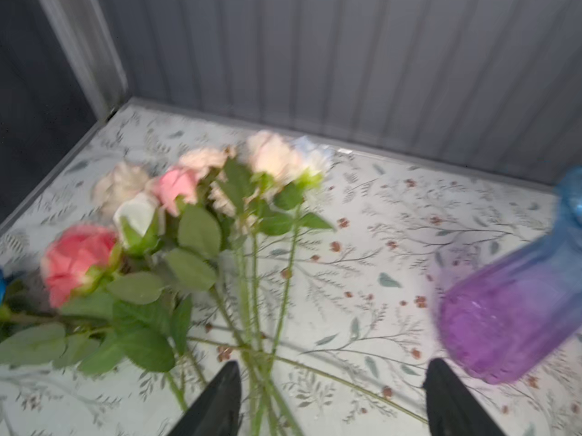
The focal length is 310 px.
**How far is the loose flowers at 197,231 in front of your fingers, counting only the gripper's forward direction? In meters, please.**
0.237

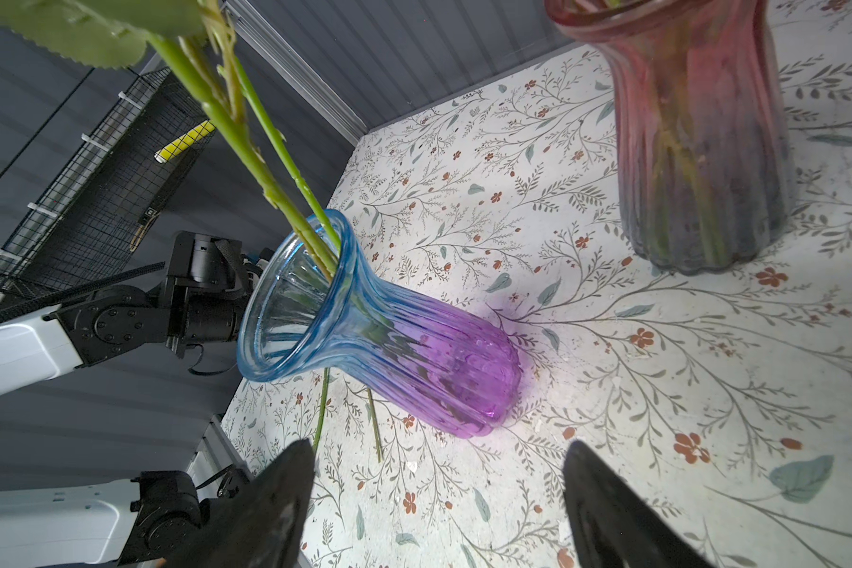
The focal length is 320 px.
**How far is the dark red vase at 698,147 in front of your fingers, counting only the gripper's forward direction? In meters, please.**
0.117

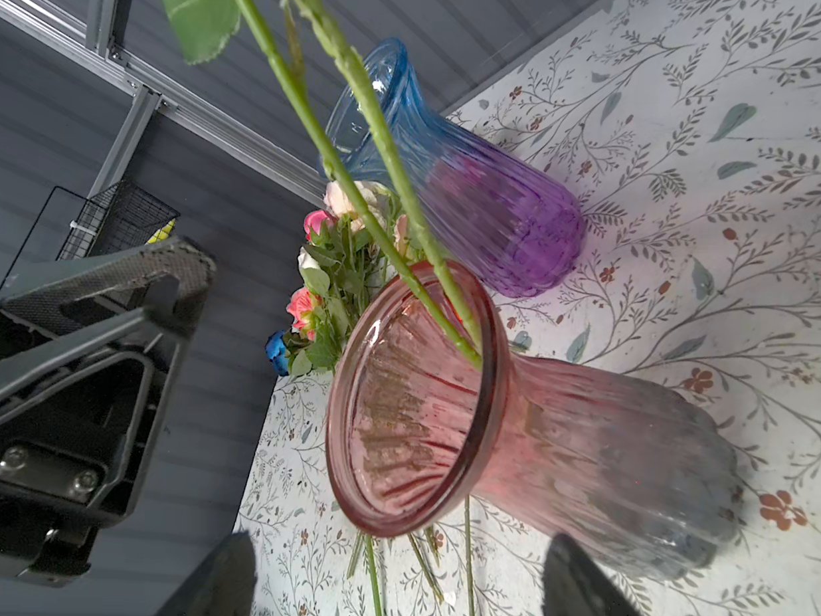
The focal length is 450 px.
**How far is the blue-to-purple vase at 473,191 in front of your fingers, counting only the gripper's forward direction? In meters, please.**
0.268

